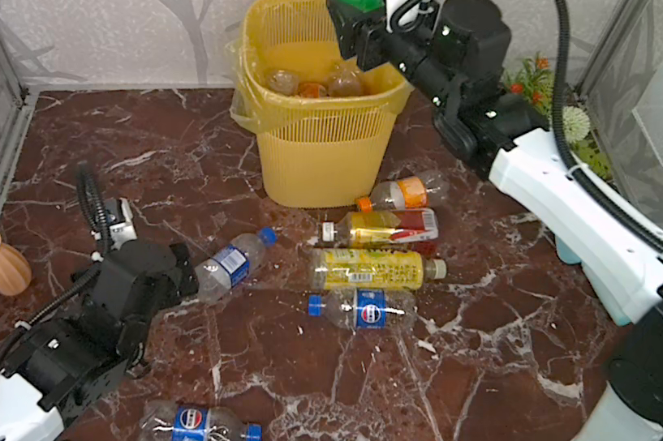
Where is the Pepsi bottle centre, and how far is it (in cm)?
(358, 310), 86.7 cm
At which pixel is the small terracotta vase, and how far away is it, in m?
(6, 269), 0.887 m
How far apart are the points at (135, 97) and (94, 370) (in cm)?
76.5
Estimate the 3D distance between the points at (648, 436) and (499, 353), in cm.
36.5
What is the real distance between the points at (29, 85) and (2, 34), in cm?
13.9
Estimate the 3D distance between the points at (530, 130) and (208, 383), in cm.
57.3
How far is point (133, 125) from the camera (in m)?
1.181
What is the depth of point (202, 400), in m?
0.845
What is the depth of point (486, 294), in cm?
94.6
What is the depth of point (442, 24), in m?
0.569
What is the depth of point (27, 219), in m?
1.036
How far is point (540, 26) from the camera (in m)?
1.166
